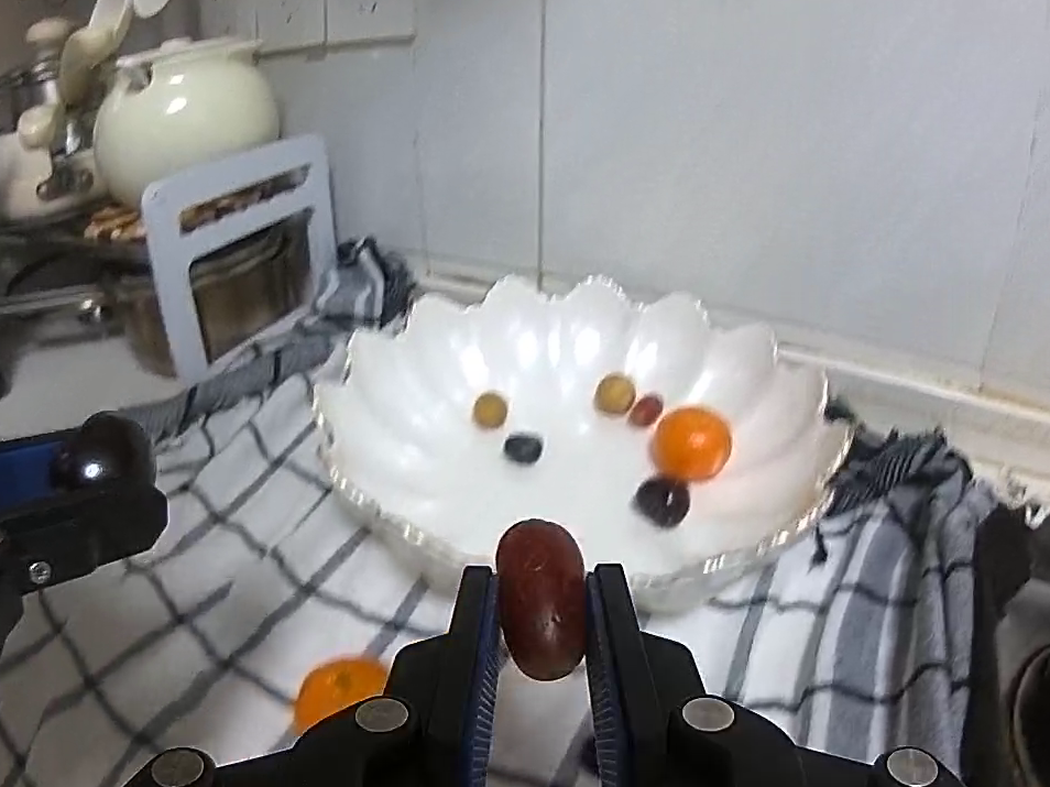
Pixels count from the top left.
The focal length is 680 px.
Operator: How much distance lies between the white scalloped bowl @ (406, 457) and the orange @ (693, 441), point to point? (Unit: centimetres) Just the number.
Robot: 16.6
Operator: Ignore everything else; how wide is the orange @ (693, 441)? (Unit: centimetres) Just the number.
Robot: 4.7
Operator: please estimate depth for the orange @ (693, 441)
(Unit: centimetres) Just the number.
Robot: 38.0
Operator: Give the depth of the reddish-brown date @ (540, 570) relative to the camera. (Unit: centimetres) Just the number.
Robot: 12.2
